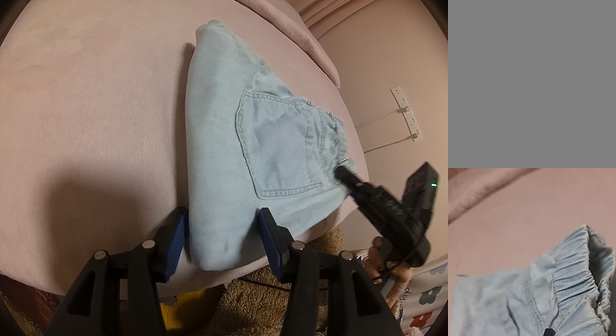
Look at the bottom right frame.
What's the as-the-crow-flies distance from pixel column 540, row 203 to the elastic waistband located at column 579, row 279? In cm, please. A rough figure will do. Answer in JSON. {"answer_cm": 31}
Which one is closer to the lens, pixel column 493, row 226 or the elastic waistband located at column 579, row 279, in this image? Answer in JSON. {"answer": "elastic waistband located at column 579, row 279"}
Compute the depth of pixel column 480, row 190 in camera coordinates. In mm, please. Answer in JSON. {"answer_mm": 720}
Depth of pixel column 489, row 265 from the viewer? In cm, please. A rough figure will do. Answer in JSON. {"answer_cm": 34}
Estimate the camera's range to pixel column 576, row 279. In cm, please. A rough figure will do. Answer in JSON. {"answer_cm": 11}
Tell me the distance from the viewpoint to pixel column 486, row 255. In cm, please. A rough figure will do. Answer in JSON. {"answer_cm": 37}
